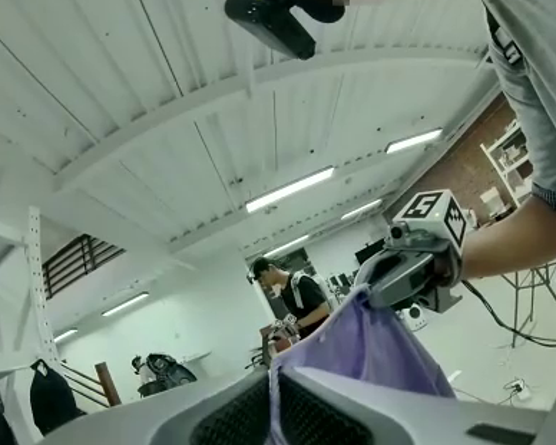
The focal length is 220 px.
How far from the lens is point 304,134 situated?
8.240 feet

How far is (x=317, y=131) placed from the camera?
256.2cm

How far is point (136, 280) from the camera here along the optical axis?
12.294 ft

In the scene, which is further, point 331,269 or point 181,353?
point 331,269

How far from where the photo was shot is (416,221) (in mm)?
243

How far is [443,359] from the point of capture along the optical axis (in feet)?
5.226

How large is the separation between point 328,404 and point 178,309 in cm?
455.2

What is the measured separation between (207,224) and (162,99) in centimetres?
208.3

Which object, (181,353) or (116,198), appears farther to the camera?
(181,353)

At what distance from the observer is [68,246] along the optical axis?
3.150m

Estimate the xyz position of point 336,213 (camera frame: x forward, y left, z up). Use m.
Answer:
(4.896, -1.320, 0.231)

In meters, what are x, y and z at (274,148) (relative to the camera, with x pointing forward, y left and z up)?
(2.509, 0.038, 0.861)

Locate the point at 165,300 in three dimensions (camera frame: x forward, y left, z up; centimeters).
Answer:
(386.2, 230.7, -153.3)

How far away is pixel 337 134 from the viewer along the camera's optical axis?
2.769 meters

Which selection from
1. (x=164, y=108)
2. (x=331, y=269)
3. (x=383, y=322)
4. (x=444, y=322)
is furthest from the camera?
(x=331, y=269)

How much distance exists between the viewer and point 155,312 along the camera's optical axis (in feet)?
12.272

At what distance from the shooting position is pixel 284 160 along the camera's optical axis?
2.782 metres

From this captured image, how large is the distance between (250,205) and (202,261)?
233.6cm

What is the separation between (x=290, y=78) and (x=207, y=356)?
427.1 cm

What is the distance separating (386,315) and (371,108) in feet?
9.906

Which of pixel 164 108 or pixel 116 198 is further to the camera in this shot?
pixel 116 198

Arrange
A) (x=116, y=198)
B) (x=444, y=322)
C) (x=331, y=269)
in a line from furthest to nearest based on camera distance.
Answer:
(x=331, y=269) → (x=444, y=322) → (x=116, y=198)

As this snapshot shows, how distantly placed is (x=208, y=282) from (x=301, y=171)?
2.743 m
